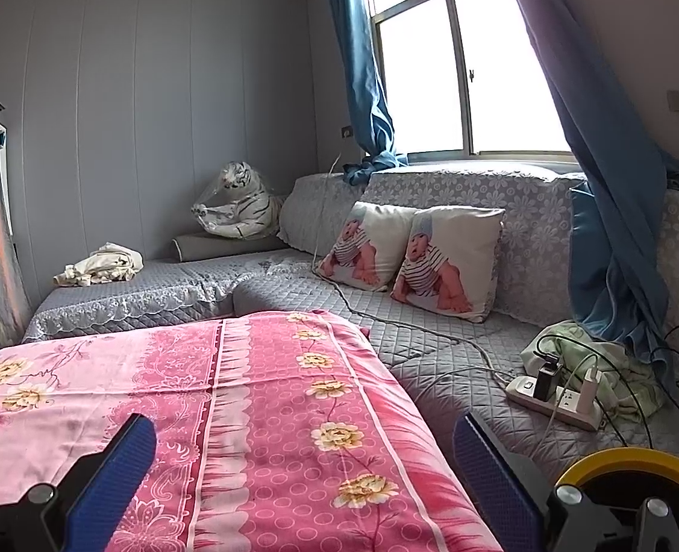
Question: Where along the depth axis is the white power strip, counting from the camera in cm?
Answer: 56.8

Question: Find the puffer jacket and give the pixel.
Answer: Not in the image.

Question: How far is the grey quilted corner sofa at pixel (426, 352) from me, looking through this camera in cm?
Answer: 85.4

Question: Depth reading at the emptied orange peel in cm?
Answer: Not in this picture.

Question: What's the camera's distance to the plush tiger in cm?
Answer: 232.6

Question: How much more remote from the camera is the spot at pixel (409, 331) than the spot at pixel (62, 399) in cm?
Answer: 59.1

